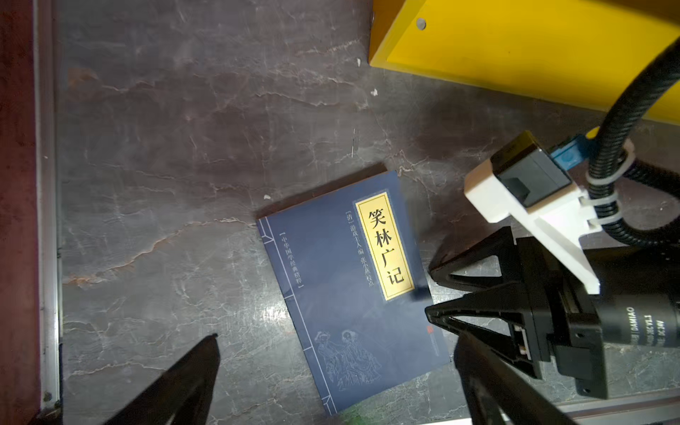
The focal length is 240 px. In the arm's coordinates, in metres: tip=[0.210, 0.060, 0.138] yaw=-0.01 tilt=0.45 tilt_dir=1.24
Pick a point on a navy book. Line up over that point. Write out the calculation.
Navy book: pixel (341, 247)
Spot straight below the gripper: (314, 267)
Error right in the picture: about 0.025 m
Error up in the picture: about 0.017 m
Picture right, in the arm's axes = (cos(yaw), sin(yaw)) = (cos(-0.01), sin(-0.01)) = (1.000, -0.010)
Picture up, in the arm's axes = (-sin(yaw), cos(yaw)) = (0.010, 1.000)
Move = error right * picture right + error up * picture up = 0.025 * (1.000, -0.010) + 0.017 * (0.010, 1.000) = (0.025, 0.017) m
New position = tip + move = (0.210, 0.060) + (0.025, 0.017) = (0.235, 0.077) m
Length of the move = sqrt(0.025^2 + 0.017^2) = 0.030 m
Already lined up (within 0.02 m)? 0.030 >= 0.02, so no
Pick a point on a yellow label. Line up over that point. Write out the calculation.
Yellow label: pixel (374, 208)
Spot straight below the gripper: (314, 267)
Error right in the picture: about 0.055 m
Error up in the picture: about 0.050 m
Picture right, in the arm's axes = (cos(yaw), sin(yaw)) = (cos(-0.01), sin(-0.01)) = (1.000, -0.010)
Picture up, in the arm's axes = (-sin(yaw), cos(yaw)) = (0.010, 1.000)
Move = error right * picture right + error up * picture up = 0.055 * (1.000, -0.010) + 0.050 * (0.010, 1.000) = (0.056, 0.049) m
New position = tip + move = (0.210, 0.060) + (0.056, 0.049) = (0.266, 0.109) m
Length of the move = sqrt(0.056^2 + 0.049^2) = 0.074 m
Already lined up (within 0.02 m)? 0.074 >= 0.02, so no
